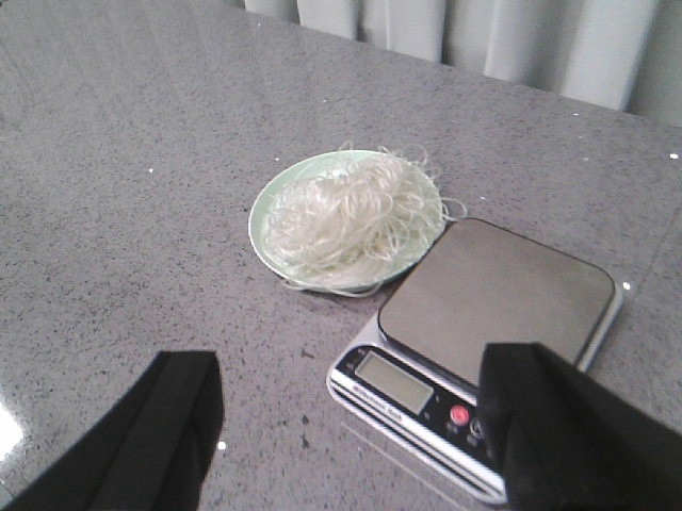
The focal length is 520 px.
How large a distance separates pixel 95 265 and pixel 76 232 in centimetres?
5.9

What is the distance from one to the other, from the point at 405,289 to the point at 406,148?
0.735 feet

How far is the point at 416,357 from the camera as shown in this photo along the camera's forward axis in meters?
0.376

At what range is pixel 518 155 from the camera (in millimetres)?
553

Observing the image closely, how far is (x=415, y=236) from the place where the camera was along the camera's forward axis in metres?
0.444

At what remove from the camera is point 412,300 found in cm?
40.0

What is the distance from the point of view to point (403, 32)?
0.702 metres

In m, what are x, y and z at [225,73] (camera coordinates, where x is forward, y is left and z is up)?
(0.729, 0.155, 0.234)

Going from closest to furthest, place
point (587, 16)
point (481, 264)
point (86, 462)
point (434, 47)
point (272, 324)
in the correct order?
point (86, 462) → point (481, 264) → point (272, 324) → point (587, 16) → point (434, 47)

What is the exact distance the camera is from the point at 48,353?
44.9 centimetres

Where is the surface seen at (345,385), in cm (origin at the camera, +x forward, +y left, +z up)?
(37.7, -0.6, -10.2)

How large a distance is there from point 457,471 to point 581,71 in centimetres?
47.3

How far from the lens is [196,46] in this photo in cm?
78.9

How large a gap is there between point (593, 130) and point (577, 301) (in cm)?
26.4

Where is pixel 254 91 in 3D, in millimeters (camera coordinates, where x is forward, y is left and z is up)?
(692, 110, 200)

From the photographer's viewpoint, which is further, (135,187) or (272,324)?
(135,187)

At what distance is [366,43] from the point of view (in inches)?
29.32

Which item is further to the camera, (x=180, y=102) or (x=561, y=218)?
(x=180, y=102)

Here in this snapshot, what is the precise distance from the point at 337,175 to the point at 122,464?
0.396 m

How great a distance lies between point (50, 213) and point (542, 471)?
0.603 meters

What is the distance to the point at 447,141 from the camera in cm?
58.2

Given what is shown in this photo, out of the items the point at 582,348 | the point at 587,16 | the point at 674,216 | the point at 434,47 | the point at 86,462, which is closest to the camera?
the point at 86,462

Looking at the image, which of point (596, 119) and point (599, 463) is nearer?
point (599, 463)
